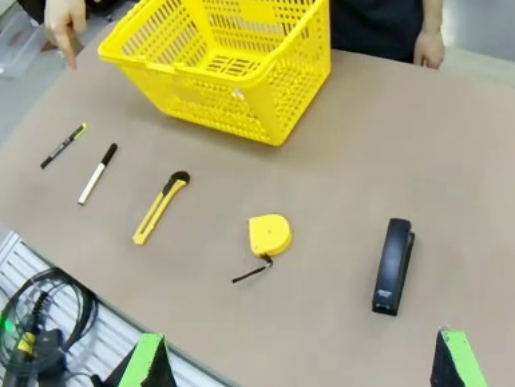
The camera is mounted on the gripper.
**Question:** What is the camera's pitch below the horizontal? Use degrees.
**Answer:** 52

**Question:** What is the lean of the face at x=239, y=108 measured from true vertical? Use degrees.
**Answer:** 9

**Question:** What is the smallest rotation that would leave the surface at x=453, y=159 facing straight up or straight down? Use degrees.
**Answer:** 0

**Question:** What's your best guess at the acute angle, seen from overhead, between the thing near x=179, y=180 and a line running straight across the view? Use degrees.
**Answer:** 56

